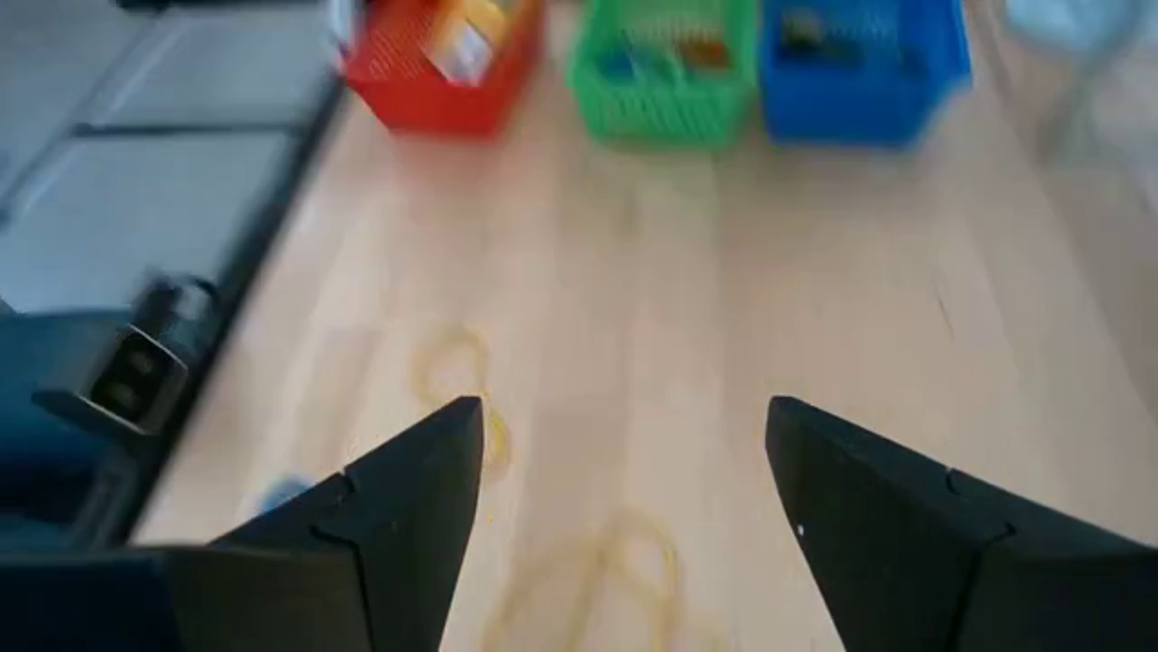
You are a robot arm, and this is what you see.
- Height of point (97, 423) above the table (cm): 3.5
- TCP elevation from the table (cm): 16.6
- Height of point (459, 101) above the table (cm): 2.9
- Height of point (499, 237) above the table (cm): 0.0
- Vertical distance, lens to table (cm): 26.7
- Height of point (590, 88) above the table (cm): 4.9
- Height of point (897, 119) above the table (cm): 2.5
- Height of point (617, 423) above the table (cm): 0.0
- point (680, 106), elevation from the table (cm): 3.7
